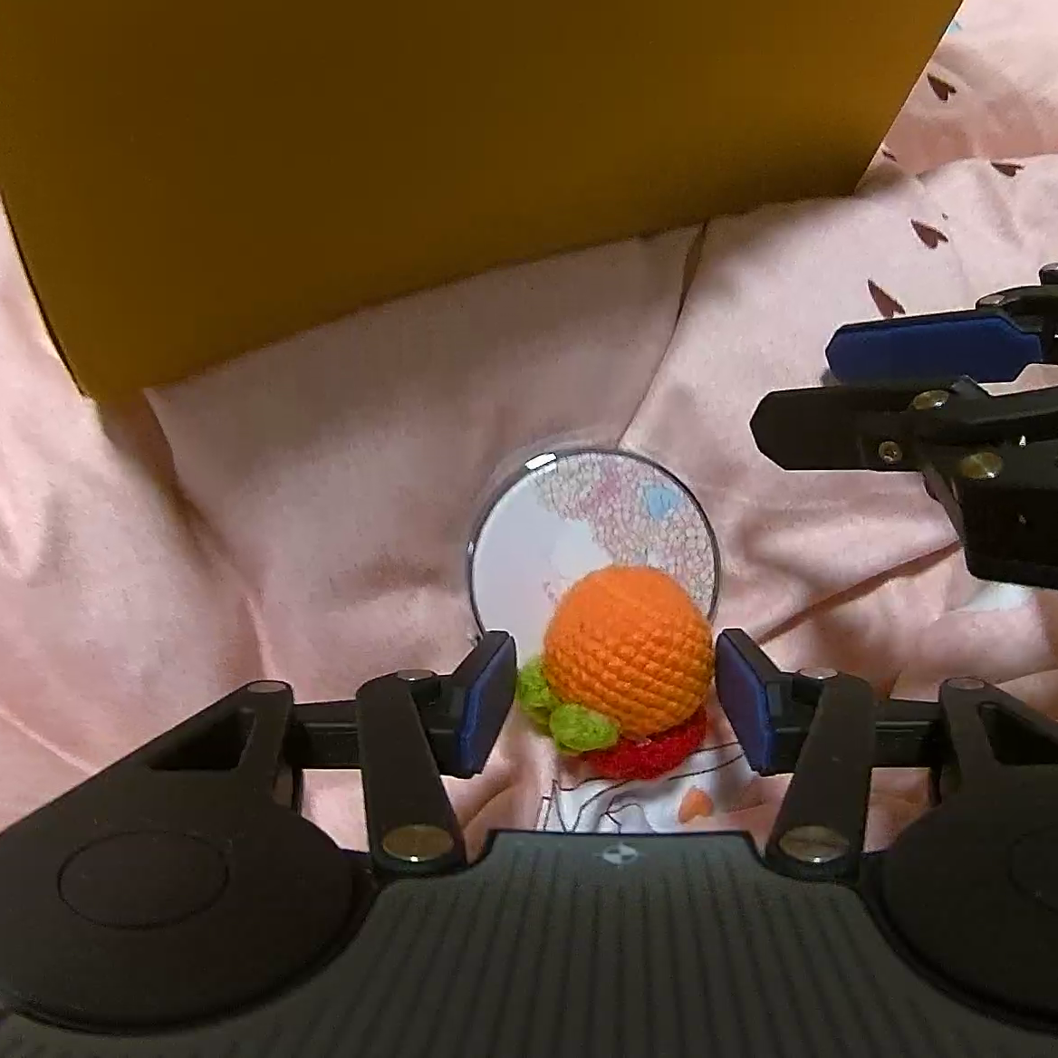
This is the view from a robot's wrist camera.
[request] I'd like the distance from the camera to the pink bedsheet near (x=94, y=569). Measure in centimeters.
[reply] 12.1
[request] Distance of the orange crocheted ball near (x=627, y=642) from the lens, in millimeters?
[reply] 140
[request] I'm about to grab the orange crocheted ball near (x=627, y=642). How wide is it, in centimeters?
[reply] 3.9
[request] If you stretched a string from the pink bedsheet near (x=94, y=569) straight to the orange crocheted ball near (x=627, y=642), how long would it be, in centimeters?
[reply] 12.5
